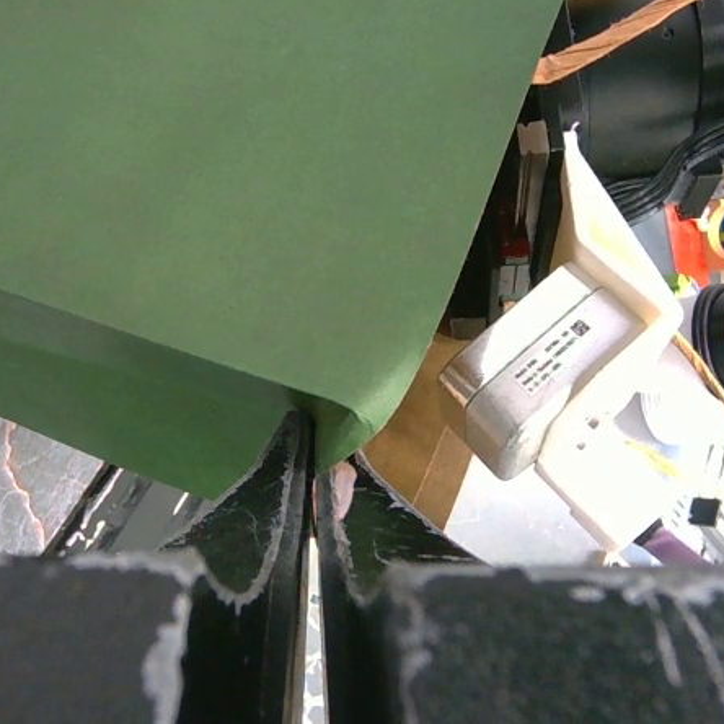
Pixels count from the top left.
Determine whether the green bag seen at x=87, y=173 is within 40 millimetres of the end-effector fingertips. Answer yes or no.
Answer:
no
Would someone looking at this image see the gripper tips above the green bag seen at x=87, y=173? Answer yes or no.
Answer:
no
